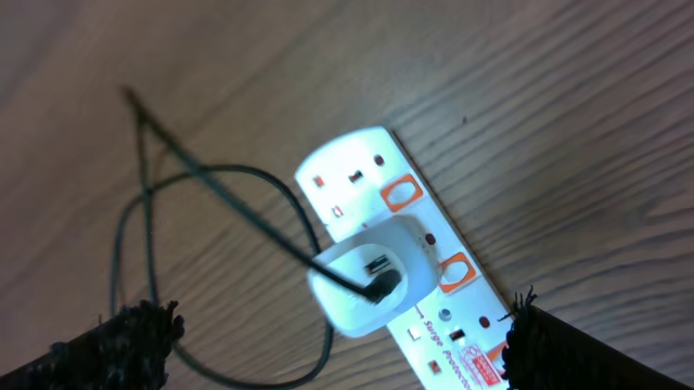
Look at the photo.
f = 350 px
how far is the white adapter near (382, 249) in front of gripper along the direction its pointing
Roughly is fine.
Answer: 8 centimeters.
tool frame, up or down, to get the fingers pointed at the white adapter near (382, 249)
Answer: Down.
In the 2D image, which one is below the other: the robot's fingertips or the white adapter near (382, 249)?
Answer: The robot's fingertips.
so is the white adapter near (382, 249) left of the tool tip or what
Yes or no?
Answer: No.
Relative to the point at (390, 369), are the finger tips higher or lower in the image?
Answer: Higher.
